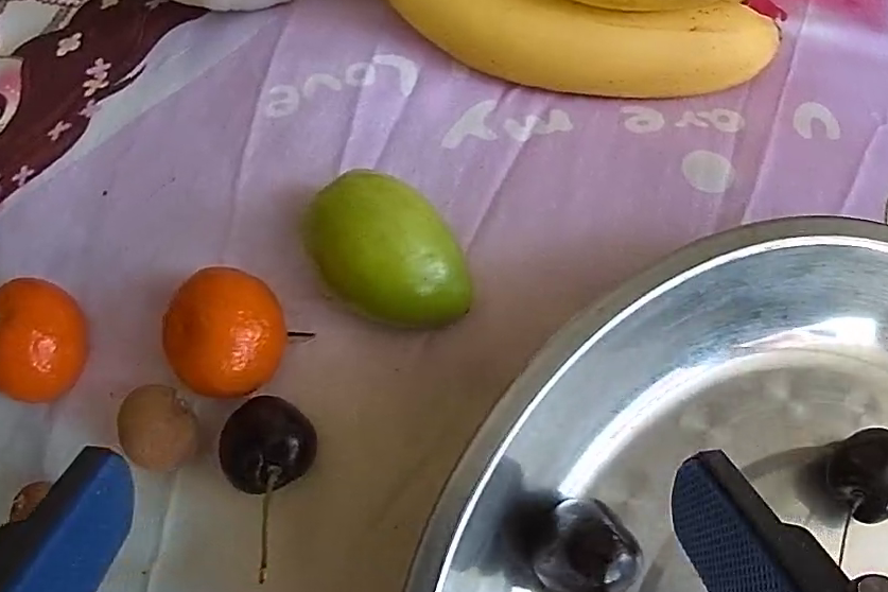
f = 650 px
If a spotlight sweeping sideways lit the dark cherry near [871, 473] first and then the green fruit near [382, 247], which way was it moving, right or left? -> Left
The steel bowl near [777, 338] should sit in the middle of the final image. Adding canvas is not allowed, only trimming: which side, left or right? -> Left
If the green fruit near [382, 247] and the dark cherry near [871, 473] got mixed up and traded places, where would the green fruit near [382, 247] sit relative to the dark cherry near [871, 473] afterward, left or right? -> Right
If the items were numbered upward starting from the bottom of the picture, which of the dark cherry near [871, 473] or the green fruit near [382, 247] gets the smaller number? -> The dark cherry
